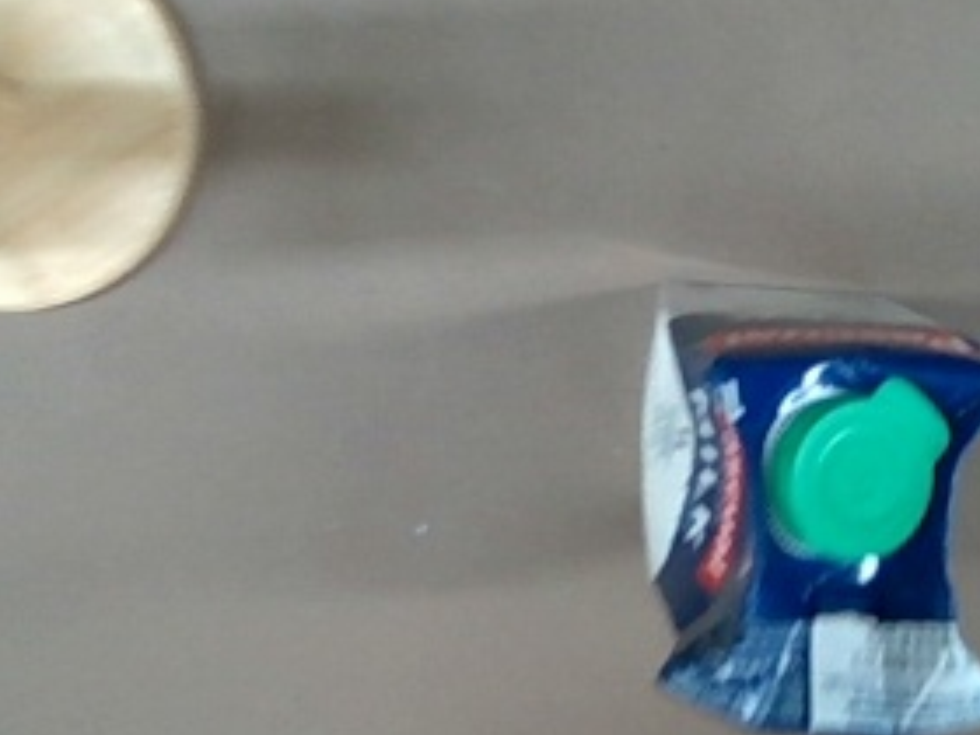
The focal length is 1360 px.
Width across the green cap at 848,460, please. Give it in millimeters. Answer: 36 mm.
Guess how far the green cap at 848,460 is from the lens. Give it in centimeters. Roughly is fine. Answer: 25 cm.
